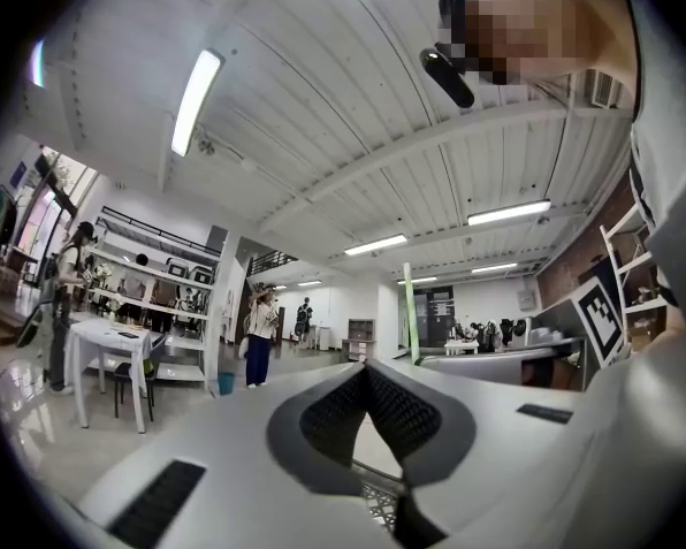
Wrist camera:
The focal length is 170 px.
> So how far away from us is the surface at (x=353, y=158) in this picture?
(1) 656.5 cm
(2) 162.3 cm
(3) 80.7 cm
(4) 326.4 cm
2
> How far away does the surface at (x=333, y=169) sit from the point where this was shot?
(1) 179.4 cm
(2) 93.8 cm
1
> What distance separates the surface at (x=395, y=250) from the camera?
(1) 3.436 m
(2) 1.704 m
1
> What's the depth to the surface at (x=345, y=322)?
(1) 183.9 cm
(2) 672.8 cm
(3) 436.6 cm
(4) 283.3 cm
3
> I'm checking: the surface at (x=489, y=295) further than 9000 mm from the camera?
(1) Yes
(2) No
2
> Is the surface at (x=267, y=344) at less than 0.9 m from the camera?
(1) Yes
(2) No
2
